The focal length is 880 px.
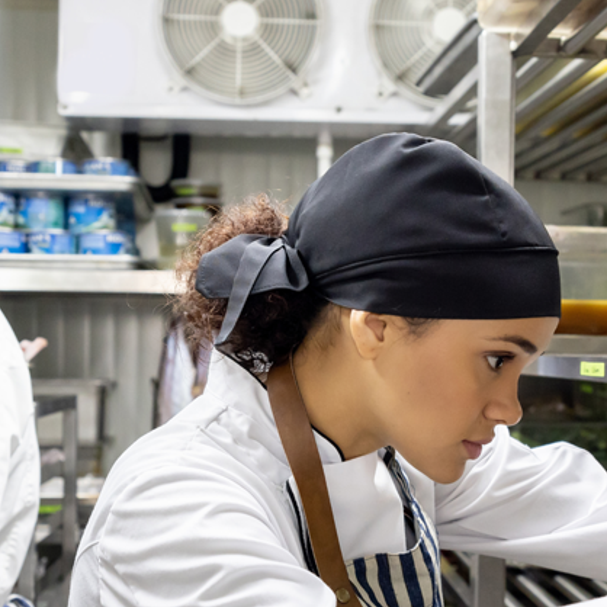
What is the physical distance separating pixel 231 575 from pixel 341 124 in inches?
87.1

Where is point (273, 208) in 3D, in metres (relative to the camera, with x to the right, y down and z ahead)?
(-0.04, -0.13, 1.22)

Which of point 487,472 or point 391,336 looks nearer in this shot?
point 391,336

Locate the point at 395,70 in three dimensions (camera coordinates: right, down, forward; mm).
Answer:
(280, -713, 2781)

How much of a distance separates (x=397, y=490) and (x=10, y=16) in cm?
273

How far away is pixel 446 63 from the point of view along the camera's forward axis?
2.23 m

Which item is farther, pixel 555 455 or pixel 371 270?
pixel 555 455

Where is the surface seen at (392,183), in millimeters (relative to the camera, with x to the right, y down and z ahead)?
(88, -119, 896)

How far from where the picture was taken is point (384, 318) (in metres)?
0.93

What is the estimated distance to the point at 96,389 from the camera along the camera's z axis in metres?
2.90

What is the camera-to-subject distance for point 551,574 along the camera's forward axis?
2.16 m

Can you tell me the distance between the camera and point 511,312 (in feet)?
2.91

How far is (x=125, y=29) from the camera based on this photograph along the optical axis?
8.92 feet

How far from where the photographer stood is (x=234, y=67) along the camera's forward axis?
2.74m

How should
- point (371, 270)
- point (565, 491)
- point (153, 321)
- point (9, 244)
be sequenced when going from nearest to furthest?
point (371, 270) → point (565, 491) → point (9, 244) → point (153, 321)

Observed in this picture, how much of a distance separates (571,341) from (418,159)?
66 cm

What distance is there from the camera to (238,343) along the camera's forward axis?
3.40 feet

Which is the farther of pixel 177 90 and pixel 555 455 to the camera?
pixel 177 90

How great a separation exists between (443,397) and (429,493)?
14.6 inches

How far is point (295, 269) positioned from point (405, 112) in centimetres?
194

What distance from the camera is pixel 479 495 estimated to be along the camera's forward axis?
1.27m

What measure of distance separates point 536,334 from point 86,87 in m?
2.11

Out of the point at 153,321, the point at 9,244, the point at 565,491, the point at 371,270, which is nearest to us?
the point at 371,270
